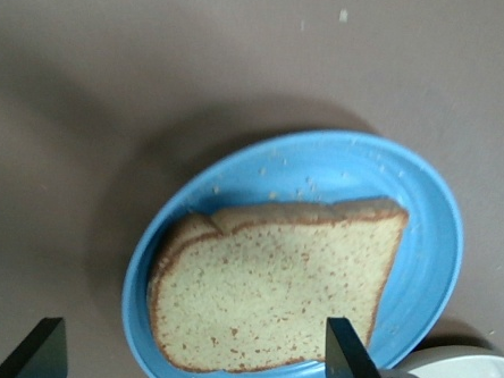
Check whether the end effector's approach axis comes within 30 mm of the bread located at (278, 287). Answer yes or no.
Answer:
no
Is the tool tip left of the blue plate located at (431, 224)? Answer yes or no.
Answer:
yes
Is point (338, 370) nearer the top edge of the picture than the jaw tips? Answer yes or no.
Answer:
no
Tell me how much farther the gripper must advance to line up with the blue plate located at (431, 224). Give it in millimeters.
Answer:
93 mm
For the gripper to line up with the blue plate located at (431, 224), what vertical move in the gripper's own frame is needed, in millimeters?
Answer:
up by 17 mm
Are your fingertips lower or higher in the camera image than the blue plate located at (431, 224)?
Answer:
lower
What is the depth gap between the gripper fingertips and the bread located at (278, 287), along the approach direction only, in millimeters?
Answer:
78 mm
